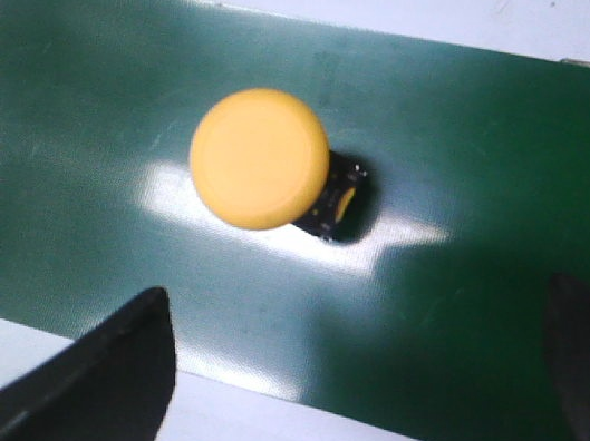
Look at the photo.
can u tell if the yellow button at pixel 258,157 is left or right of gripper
left
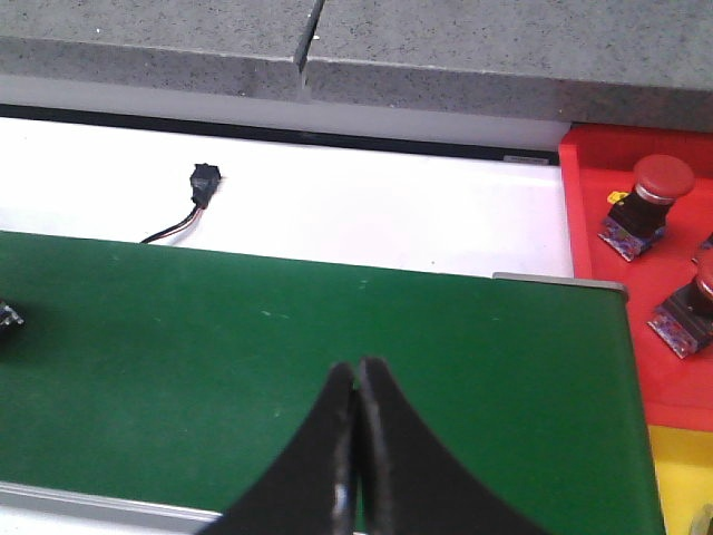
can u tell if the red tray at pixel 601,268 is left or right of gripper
right
